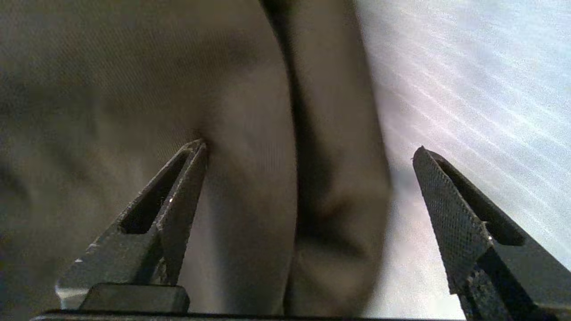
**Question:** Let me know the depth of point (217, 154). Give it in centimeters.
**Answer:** 10 centimeters

